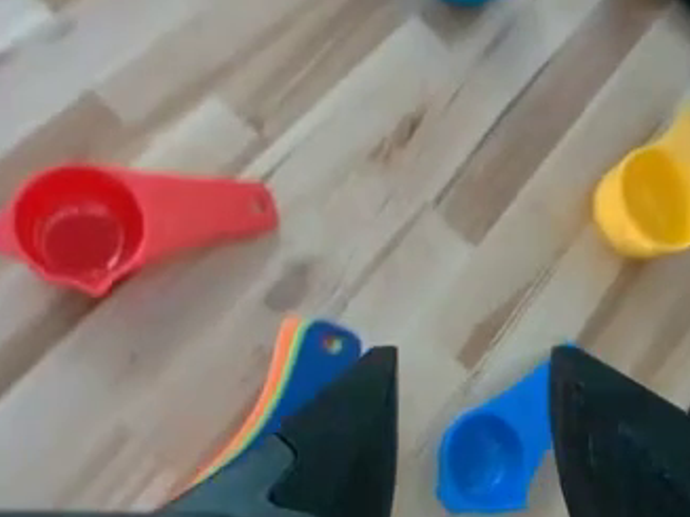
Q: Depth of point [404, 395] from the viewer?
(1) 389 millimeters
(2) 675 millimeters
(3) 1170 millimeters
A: 1
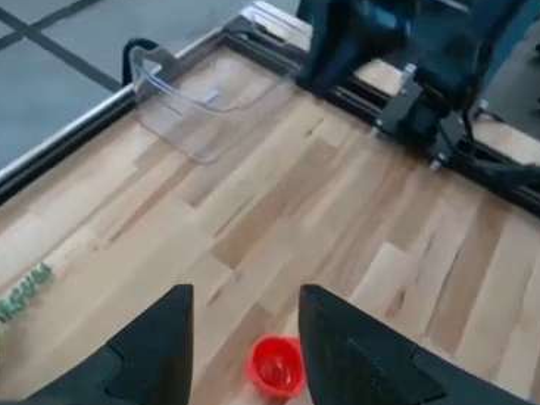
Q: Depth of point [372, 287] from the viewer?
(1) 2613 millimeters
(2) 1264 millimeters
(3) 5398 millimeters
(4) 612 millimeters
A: 4
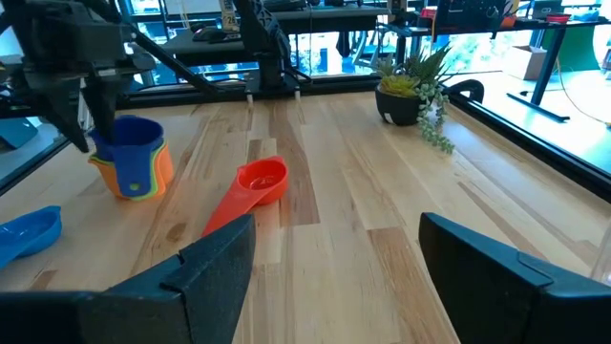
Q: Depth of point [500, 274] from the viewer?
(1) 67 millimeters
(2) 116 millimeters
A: 1
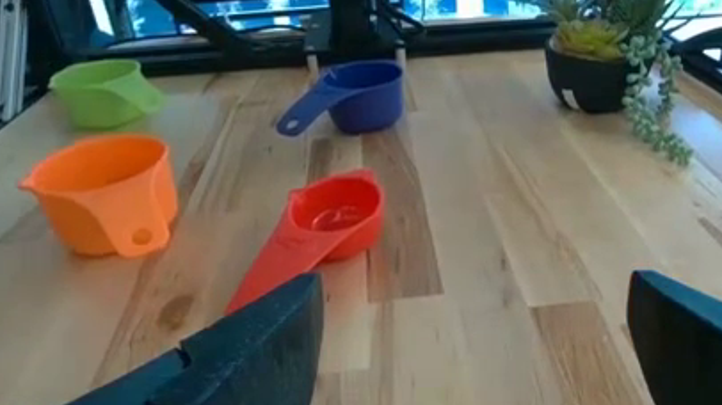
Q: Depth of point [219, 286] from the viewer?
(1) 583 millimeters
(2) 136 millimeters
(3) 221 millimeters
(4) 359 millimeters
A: 4
